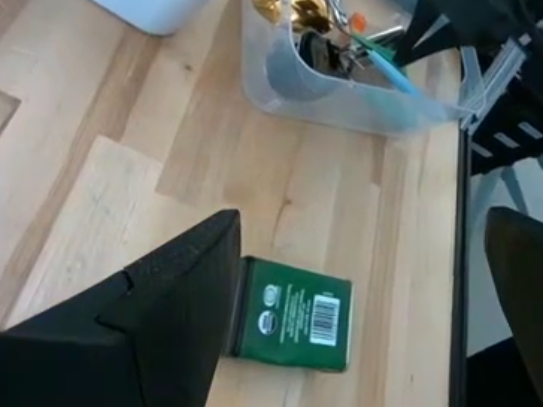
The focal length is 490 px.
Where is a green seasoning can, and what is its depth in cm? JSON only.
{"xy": [293, 301], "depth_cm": 29.8}
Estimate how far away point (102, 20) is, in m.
0.32
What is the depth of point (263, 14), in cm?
33.3
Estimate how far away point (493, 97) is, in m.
0.52
